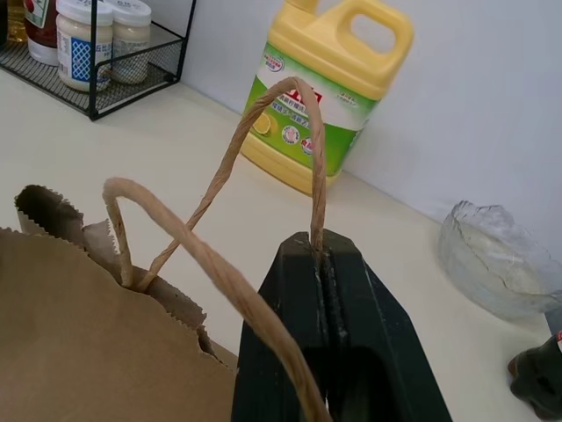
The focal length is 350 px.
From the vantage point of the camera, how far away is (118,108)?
43.6 cm

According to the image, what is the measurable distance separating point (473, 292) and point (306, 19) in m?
0.376

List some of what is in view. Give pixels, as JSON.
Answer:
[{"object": "clear bowl", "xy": [496, 259]}]

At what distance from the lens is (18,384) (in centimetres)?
14.9

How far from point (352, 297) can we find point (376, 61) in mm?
353

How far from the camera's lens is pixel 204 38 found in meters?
0.510

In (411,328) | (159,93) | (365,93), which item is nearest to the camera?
(411,328)

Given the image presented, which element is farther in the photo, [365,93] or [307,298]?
[365,93]

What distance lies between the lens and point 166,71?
52.5cm

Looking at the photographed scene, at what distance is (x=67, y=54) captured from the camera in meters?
0.397

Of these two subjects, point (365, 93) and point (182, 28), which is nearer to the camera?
point (365, 93)

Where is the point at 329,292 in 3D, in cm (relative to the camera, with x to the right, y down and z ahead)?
(1.0, 1.6, 6.7)

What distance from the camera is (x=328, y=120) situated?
1.291 ft

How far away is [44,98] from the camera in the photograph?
39.8 centimetres

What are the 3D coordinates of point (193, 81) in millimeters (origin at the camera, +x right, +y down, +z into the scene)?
(-134, -207, 554)

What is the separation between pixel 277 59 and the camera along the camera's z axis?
1.292 ft

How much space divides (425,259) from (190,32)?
0.468m

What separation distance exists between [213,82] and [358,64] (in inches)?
10.46
